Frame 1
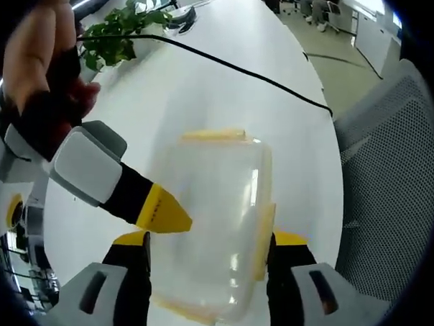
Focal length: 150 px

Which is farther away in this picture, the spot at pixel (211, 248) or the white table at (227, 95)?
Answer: the white table at (227, 95)
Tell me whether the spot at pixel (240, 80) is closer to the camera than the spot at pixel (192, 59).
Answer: yep
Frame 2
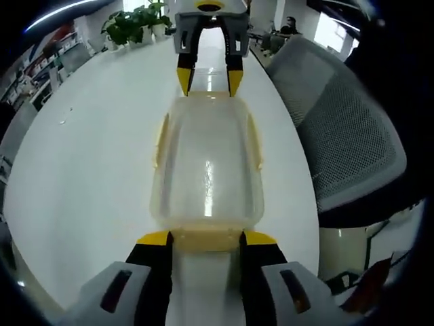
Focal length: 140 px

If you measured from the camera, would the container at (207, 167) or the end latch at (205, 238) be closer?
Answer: the end latch
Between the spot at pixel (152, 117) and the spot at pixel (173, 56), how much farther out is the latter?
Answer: about 158 millimetres
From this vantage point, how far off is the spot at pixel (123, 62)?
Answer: about 410 millimetres
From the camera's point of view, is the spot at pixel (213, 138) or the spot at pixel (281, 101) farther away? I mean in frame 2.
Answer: the spot at pixel (281, 101)
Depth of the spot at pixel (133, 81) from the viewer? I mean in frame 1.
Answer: about 407 millimetres
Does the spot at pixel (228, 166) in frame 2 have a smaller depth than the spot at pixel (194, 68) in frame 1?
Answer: yep
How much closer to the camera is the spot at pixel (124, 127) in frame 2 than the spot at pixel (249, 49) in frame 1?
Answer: 72 millimetres
